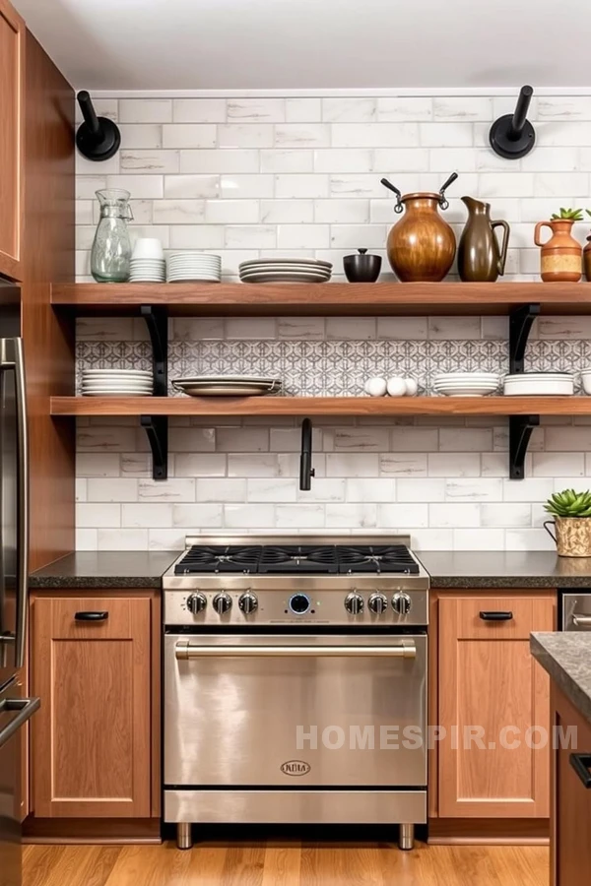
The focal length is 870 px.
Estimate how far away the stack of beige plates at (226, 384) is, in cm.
300.6
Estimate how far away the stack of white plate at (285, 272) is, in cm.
304.9
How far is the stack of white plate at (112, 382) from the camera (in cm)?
309.6
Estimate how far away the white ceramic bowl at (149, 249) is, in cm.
313.7
